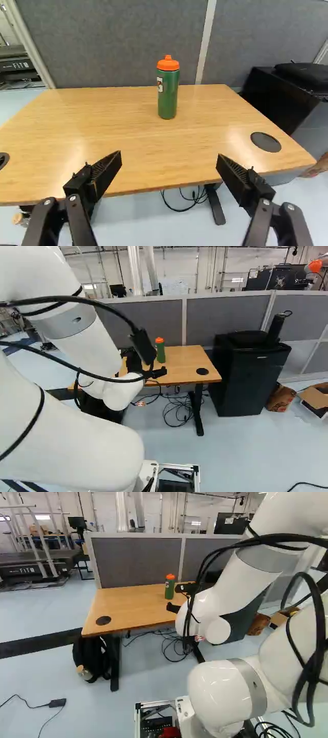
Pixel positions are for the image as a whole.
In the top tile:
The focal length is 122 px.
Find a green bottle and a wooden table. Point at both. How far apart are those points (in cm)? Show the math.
Green bottle: at (168, 97), depth: about 42.1 cm
Wooden table: at (113, 133), depth: about 41.3 cm
Gap in the image plane: about 22.4 cm
Depth gap = 42.1 - 41.3 = 0.8 cm
Distance = sqrt(gap in the image plane^2 + depth gap^2) = sqrt(22.4^2 + 0.8^2) = 22.4 cm
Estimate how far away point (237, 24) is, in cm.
62.3
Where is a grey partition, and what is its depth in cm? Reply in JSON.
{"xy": [128, 41], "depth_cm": 60.1}
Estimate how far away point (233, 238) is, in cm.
75.6
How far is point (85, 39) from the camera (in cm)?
56.7
